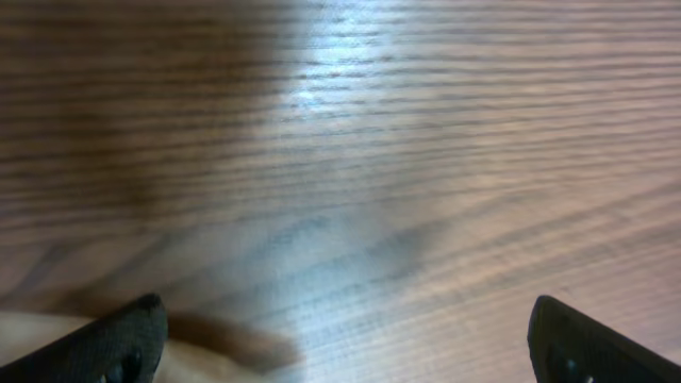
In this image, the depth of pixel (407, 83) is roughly 11 centimetres.
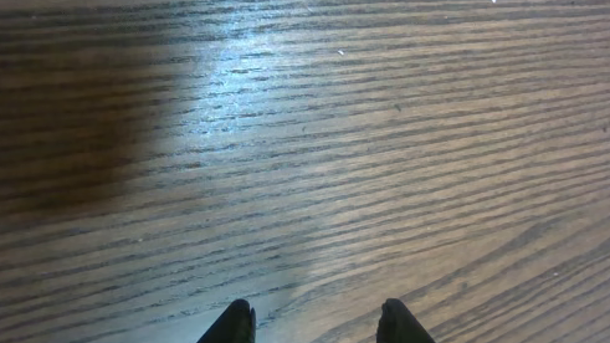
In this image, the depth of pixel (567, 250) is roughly 18 centimetres.
